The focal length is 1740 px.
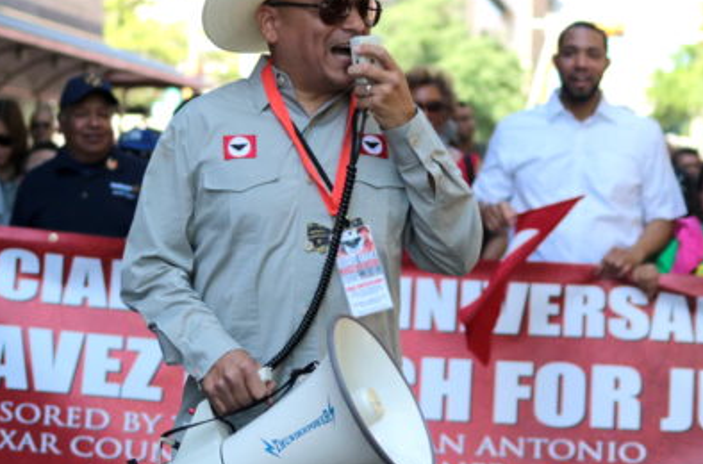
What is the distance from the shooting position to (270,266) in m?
3.76

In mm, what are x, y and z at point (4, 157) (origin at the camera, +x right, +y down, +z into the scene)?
(-1837, -392, 9243)

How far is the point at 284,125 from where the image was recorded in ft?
12.6

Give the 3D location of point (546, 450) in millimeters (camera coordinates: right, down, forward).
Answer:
(748, 836, 6657)

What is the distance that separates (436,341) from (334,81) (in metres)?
3.10

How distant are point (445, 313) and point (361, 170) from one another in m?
3.07

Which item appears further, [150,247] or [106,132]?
[106,132]

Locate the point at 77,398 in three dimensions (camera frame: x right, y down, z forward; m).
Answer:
(-1.06, 0.65, 6.77)

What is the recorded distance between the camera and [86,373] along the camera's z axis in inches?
267

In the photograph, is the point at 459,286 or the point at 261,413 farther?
the point at 459,286

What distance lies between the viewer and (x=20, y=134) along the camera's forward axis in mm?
9263

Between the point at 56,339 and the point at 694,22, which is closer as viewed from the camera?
the point at 56,339

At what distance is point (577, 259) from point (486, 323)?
1.96ft

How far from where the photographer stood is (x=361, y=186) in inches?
150

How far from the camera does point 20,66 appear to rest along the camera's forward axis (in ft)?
96.8

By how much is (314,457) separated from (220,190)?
0.68m

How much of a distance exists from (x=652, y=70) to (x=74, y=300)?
228 ft

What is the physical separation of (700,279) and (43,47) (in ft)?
59.3

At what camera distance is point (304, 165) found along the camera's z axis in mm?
3794

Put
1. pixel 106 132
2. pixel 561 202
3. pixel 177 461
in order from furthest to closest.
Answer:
pixel 106 132, pixel 561 202, pixel 177 461

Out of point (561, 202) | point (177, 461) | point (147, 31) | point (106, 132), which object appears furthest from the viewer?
point (147, 31)

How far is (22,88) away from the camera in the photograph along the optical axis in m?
30.5

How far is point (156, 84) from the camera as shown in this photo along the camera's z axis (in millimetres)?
26343
